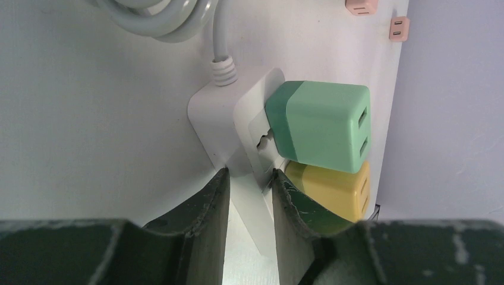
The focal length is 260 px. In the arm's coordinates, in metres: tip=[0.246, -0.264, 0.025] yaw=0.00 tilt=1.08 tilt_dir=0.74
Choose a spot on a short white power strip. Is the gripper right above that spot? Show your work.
Short white power strip: at (226, 114)
Going straight down, the gripper lands at: (225, 167)
Error right in the picture ≈ -0.027 m
Error up in the picture ≈ 0.038 m
Picture right, in the arm's axes = (cos(yaw), sin(yaw)) = (cos(0.00), sin(0.00)) = (1.000, 0.000)
Picture up, in the arm's axes = (-sin(yaw), cos(yaw)) = (0.000, 1.000)
Move = error right * picture right + error up * picture up = -0.027 * (1.000, 0.000) + 0.038 * (0.000, 1.000) = (-0.027, 0.038) m
New position = tip + move = (0.246, -0.264) + (-0.027, 0.038) = (0.219, -0.226) m
Distance to move = sqrt((-0.027)^2 + 0.038^2) = 0.047 m
Lined up (within 0.02 m)? 0.047 >= 0.02, so no
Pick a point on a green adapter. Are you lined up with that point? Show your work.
Green adapter: at (317, 111)
Going straight down, the gripper lands at: (225, 167)
Error right in the picture ≈ -0.005 m, after correcting for the viewing angle (in raw pixels, the point is right of the landing spot)
Error up in the picture ≈ 0.039 m
Picture right, in the arm's axes = (cos(yaw), sin(yaw)) = (cos(0.00), sin(0.00)) = (1.000, 0.000)
Picture up, in the arm's axes = (-sin(yaw), cos(yaw)) = (0.000, 1.000)
Move = error right * picture right + error up * picture up = -0.005 * (1.000, 0.000) + 0.039 * (0.000, 1.000) = (-0.005, 0.039) m
New position = tip + move = (0.246, -0.264) + (-0.005, 0.039) = (0.241, -0.225) m
Distance to move = sqrt((-0.005)^2 + 0.039^2) = 0.039 m
Lined up (within 0.02 m)? 0.039 >= 0.02, so no
